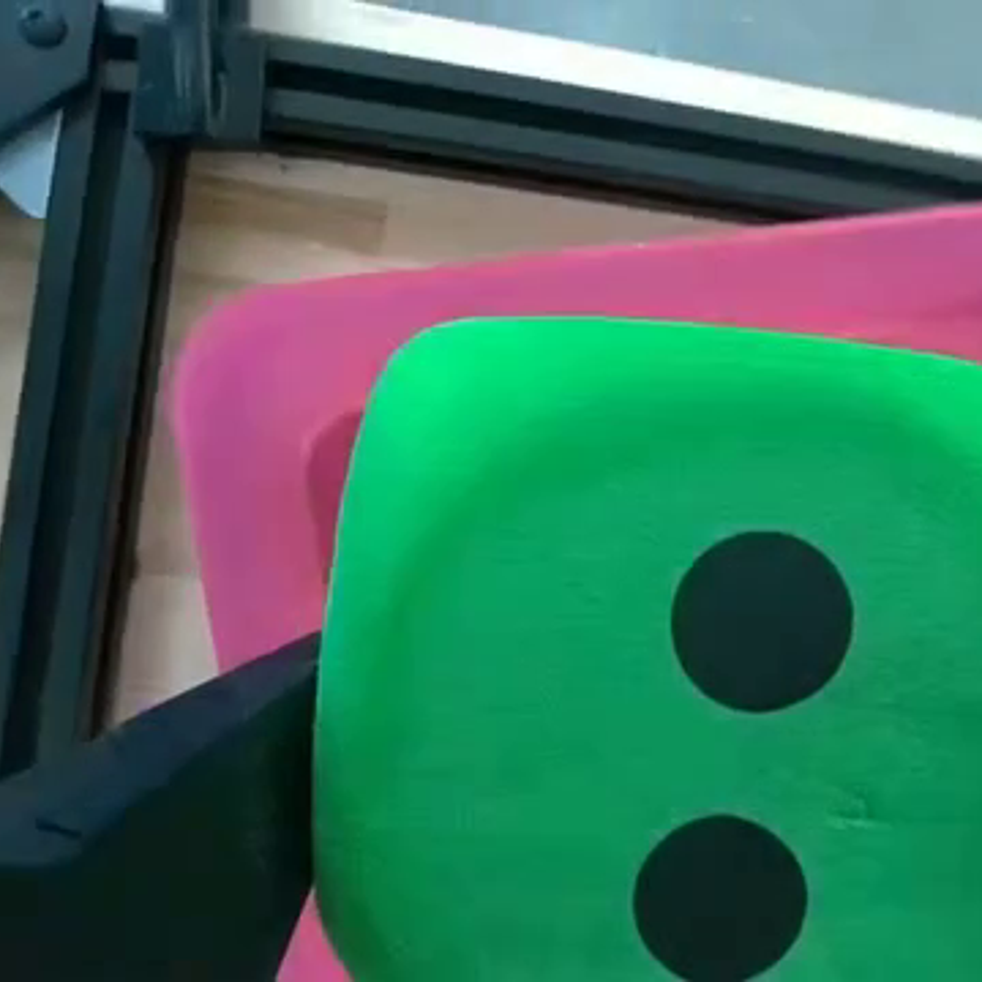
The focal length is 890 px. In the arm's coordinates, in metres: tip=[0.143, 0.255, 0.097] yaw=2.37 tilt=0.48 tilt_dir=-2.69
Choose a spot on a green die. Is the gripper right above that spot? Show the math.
Green die: pixel (718, 639)
Going straight down, the gripper lands at: (694, 653)
Offset right in the image ≈ -0.005 m (measured parallel to the ground, though from here the point appears right of the landing spot)
Offset up in the image ≈ 0.004 m
Image right, in the arm's axes = (cos(yaw), sin(yaw)) = (cos(2.37), sin(2.37)) = (-0.717, 0.697)
Image up, in the arm's axes = (-sin(yaw), cos(yaw)) = (-0.697, -0.717)
Move = offset right × image right + offset up × image up = -0.005 × (-0.717, 0.697) + 0.004 × (-0.697, -0.717) = (0.001, -0.006) m
Goal = tip + move = (0.143, 0.255) + (0.001, -0.006) = (0.144, 0.249) m
Length of the move = √(0.001² + (-0.006)²) = 0.006 m
Lined up (within 0.02 m)? 0.006 < 0.02, so yes
